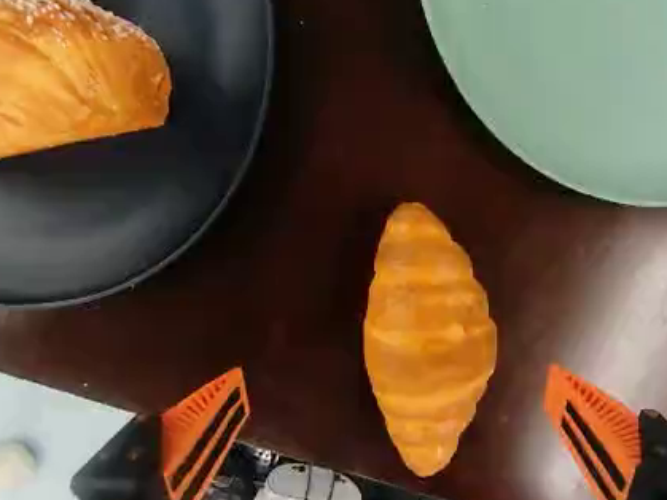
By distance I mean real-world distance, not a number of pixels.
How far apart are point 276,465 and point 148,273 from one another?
25.18 inches

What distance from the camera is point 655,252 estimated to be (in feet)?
0.638

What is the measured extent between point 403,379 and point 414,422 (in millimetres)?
27

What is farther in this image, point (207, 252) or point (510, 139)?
point (207, 252)

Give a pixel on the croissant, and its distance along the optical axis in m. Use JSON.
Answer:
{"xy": [429, 339], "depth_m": 0.166}

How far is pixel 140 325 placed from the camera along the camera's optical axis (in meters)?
0.228

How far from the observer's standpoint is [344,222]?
0.698ft

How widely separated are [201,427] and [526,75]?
0.217 m

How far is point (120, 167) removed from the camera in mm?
219

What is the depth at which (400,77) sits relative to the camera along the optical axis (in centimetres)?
20.5

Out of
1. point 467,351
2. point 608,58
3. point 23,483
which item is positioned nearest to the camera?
point 467,351

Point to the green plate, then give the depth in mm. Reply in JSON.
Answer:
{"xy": [666, 31], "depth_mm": 183}

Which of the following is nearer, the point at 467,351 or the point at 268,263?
the point at 467,351

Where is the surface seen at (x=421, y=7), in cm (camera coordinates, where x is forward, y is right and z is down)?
(20.1, 4.5, -12.1)

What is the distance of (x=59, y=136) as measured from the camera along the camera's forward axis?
17.4 centimetres

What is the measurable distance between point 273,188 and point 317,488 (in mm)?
581

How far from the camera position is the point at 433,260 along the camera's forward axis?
0.573 ft

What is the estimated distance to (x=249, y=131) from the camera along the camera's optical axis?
198 millimetres

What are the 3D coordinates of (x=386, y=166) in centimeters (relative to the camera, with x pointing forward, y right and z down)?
(20.9, 2.9, -4.4)
